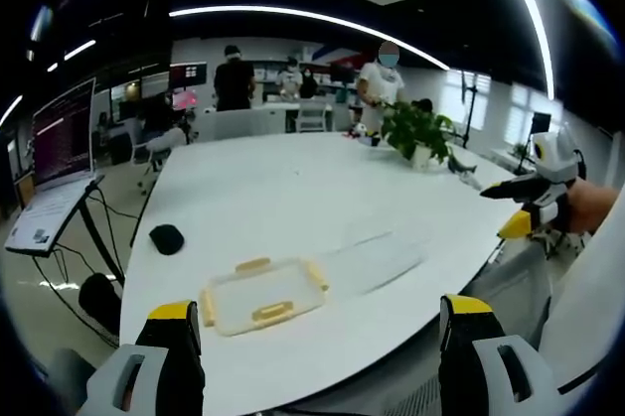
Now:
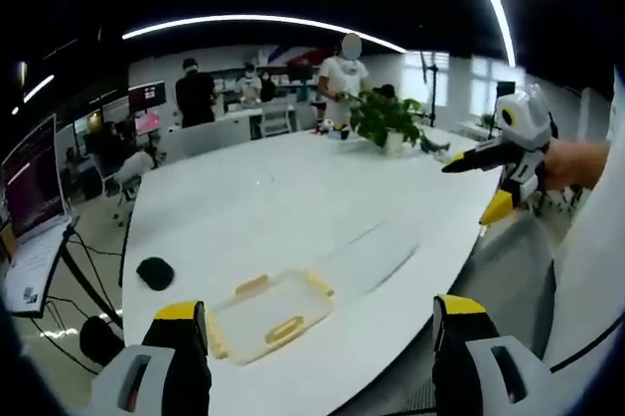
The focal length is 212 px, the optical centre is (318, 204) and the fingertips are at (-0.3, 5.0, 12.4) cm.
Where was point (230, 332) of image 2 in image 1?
[221, 305]
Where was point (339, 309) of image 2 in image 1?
[331, 303]
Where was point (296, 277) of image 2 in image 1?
[297, 266]
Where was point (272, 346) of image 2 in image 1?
[258, 325]
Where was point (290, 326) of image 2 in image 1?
[278, 309]
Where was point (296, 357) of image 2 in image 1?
[277, 340]
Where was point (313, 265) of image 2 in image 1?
[315, 258]
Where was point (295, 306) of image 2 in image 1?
[289, 292]
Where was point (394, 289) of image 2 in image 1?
[393, 294]
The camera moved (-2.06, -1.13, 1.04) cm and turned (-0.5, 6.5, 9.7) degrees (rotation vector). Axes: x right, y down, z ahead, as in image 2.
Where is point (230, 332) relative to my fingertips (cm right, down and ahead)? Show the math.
Same point in image 1: (221, 305)
Lens distortion: too large to triangulate
Depth ≈ 24.7 cm
Right of the camera ≈ -12.8 cm
Down from the camera ≈ 18.7 cm
Offset = (right, down, depth) - fingertips = (-12.8, 18.7, 24.7) - (-0.3, 5.0, 12.4) = (-12.5, 13.7, 12.3) cm
Between the fingers? no
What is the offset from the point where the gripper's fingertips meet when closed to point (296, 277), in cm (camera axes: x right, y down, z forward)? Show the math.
Same point in image 1: (297, 266)
Lens distortion: too large to triangulate
Depth ≈ 34.7 cm
Right of the camera ≈ -3.7 cm
Down from the camera ≈ 12.6 cm
Offset = (right, down, depth) - fingertips = (-3.7, 12.6, 34.7) - (-0.3, 5.0, 12.4) = (-3.4, 7.6, 22.3) cm
Between the fingers? no
